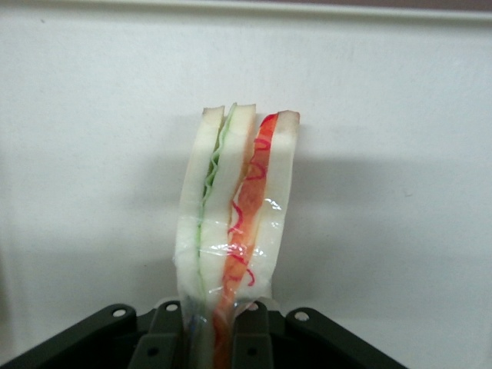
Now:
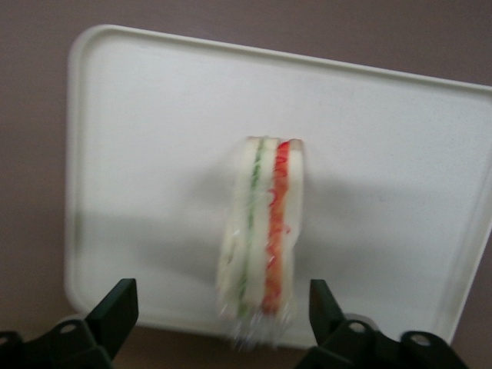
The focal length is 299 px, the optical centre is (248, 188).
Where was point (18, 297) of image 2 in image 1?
out of view
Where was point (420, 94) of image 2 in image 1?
[446, 42]
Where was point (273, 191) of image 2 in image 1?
moved
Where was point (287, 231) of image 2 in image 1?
moved
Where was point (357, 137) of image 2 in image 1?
[364, 112]
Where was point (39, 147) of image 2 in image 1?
out of view
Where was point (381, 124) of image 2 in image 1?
[396, 90]
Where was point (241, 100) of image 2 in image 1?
[196, 81]
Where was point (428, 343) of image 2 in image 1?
on the gripper
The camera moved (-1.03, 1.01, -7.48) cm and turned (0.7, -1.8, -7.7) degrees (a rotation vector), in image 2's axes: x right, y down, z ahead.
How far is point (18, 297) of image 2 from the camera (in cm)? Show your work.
In image 1: out of view, so can't triangulate
Estimated depth ≈ 30.3 cm
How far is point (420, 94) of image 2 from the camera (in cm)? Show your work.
In image 1: (446, 42)
Lens distortion: small
Without the rotation = (446, 42) rotated by (-0.7, 1.8, 7.7) degrees = (477, 72)
Shift in x = 477 - 420 = 57 px
Pixels from centre = 477 - 248 = 229 px
Depth = (focal length · move right - pixels from centre · move ahead) / shift = (299 · (-1.03) - 229 · (-7.48)) / 57 = (-307.97 - (-1712.92)) / 57 = 1404.95 / 57 = 24.6 cm
